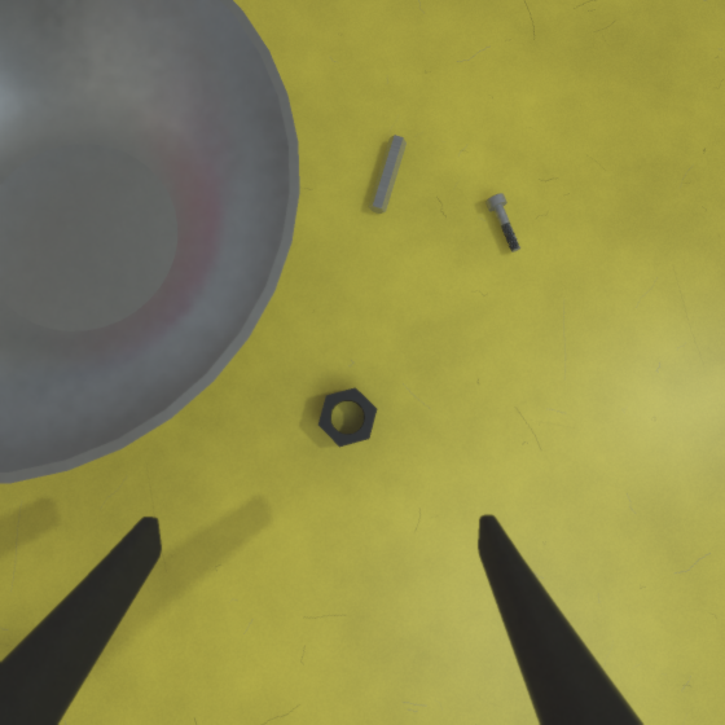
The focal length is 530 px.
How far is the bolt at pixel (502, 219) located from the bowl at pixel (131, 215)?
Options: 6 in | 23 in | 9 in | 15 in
6 in
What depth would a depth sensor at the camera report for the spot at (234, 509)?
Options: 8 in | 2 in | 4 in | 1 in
8 in
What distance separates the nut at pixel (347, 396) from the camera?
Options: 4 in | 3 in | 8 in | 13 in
8 in
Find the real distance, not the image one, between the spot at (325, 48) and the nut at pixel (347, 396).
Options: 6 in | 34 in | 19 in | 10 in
6 in
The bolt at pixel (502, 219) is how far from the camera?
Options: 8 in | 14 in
8 in
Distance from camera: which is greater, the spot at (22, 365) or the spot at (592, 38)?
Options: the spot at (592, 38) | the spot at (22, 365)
the spot at (592, 38)
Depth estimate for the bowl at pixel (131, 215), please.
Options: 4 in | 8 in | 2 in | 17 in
8 in
